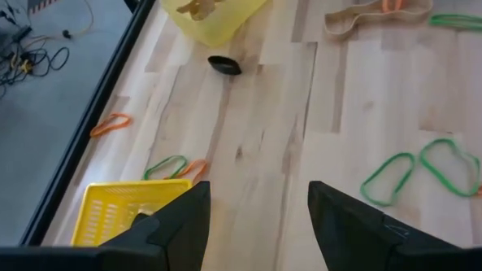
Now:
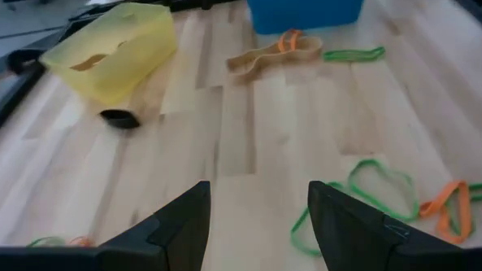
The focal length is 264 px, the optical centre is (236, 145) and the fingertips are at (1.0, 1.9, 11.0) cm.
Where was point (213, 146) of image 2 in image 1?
[305, 102]
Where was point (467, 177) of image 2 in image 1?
out of view
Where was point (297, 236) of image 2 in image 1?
[367, 189]
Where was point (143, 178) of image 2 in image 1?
[245, 121]
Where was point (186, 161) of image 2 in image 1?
[280, 113]
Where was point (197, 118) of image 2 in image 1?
[291, 73]
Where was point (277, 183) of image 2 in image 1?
[357, 145]
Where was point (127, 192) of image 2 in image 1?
[232, 130]
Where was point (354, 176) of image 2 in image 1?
[427, 151]
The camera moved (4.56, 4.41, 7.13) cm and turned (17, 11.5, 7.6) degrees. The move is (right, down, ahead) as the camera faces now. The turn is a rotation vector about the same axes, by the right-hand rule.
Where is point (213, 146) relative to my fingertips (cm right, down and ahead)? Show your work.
Same point in image 1: (305, 102)
Lens distortion: small
Without the rotation = (305, 102) rotated by (-17, -11.5, -7.6) degrees = (249, 176)
Disparity in x = 249 - 213 = 36 px
Pixels from centre = 249 - 236 = 13 px
Depth = (focal length · move right - pixels from centre · move ahead) / disparity = (264 · 4.56 - 13 · 7.13) / 36 = (1203.84 - 92.69) / 36 = 1111.15 / 36 = 30.9 cm
Right of the camera = (x - centre x) · depth / focal length = (213 - 236) · 30.9 / 264 = -2.7 cm
Down from the camera = (y - centre y) · depth / focal length = (146 - 145) · 30.9 / 264 = 0.1 cm
From the fingertips = (right, down, depth) - fingertips = (-2.7, 0.1, 30.9) - (1.0, 1.9, 11.0) = (-3.7, -1.8, 19.9) cm
Would the fingertips close on that exact spot? no
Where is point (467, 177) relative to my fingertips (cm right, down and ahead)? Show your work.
Same point in image 1: out of view, so can't triangulate
Depth by eye ≈ 23.4 cm
Right of the camera ≈ 20.8 cm
Down from the camera ≈ 2.8 cm
From the fingertips = (right, down, depth) - fingertips = (20.8, 2.8, 23.4) - (1.0, 1.9, 11.0) = (19.8, 0.9, 12.4) cm
Would the fingertips close on that exact spot? no
